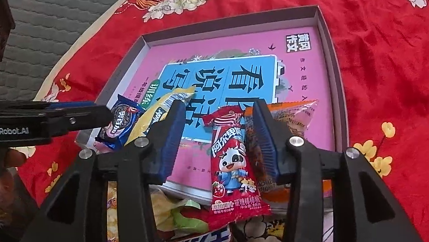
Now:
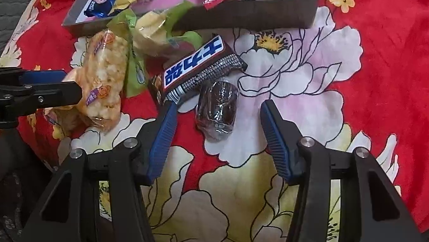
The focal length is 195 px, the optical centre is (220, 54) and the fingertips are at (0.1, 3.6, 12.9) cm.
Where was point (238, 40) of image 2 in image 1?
[248, 223]
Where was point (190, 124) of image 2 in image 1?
out of view
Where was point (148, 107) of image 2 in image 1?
out of view
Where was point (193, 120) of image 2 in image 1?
out of view
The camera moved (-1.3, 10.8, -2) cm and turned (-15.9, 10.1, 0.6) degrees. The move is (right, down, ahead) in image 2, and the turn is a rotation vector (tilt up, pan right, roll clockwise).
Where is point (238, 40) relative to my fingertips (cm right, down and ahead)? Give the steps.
Same point in image 1: (248, 223)
Lens distortion: too large to triangulate
Estimated depth ≈ 16.1 cm
Right of the camera = (x - centre x) · depth / focal length = (238 - 220) · 16.1 / 195 = 1.5 cm
Down from the camera = (y - centre y) · depth / focal length = (40 - 54) · 16.1 / 195 = -1.2 cm
Offset = (right, down, depth) - fingertips = (1.5, -1.2, 16.1) - (0.1, 3.6, 12.9) = (1.4, -4.8, 3.2) cm
Between the fingers? no
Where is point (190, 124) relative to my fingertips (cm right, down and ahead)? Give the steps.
Same point in image 1: out of view, so can't triangulate
Estimated depth ≈ 13.2 cm
Right of the camera ≈ -2.1 cm
Down from the camera ≈ 5.1 cm
Offset = (right, down, depth) - fingertips = (-2.1, 5.1, 13.2) - (0.1, 3.6, 12.9) = (-2.2, 1.5, 0.3) cm
Between the fingers? maybe
